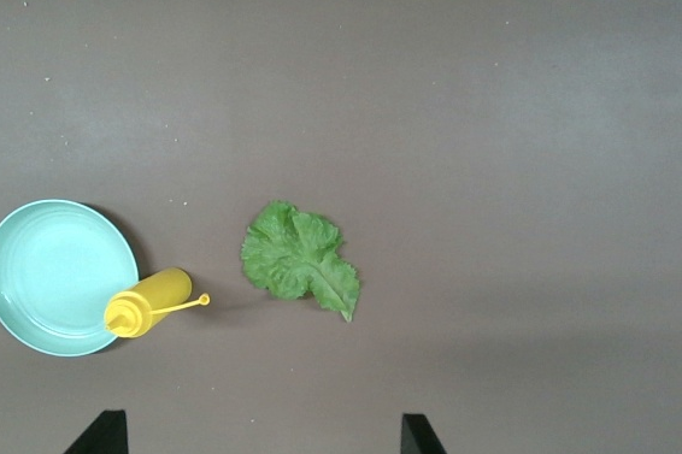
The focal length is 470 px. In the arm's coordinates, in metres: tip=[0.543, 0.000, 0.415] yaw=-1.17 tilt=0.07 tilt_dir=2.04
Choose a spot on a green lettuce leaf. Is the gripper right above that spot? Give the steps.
Green lettuce leaf: at (289, 258)
Spot straight below the gripper: (309, 264)
Error right in the image ≈ -0.024 m
Error up in the image ≈ 0.007 m
Image right, in the arm's axes = (cos(yaw), sin(yaw)) = (cos(-1.17), sin(-1.17)) = (0.390, -0.921)
Image up, in the arm's axes = (-sin(yaw), cos(yaw)) = (0.921, 0.390)
Move = error right × image right + error up × image up = -0.024 × (0.390, -0.921) + 0.007 × (0.921, 0.390) = (-0.003, 0.025) m
Target = tip + move = (0.543, 0.000) + (-0.003, 0.025) = (0.540, 0.025) m
Distance to move = √((-0.003)² + 0.025²) = 0.025 m
Lined up (within 0.02 m)? 0.025 ≥ 0.02, so no
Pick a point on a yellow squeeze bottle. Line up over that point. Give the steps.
Yellow squeeze bottle: at (142, 306)
Spot straight below the gripper: (309, 264)
Error right in the image ≈ -0.156 m
Error up in the image ≈ -0.023 m
Image right, in the arm's axes = (cos(yaw), sin(yaw)) = (cos(-1.17), sin(-1.17)) = (0.390, -0.921)
Image up, in the arm's axes = (-sin(yaw), cos(yaw)) = (0.921, 0.390)
Move = error right × image right + error up × image up = -0.156 × (0.390, -0.921) + (-0.023) × (0.921, 0.390) = (-0.082, 0.135) m
Target = tip + move = (0.543, 0.000) + (-0.082, 0.135) = (0.461, 0.135) m
Distance to move = √((-0.082)² + 0.135²) = 0.158 m
Lined up to begin with (within 0.02 m)? 0.158 ≥ 0.02, so no
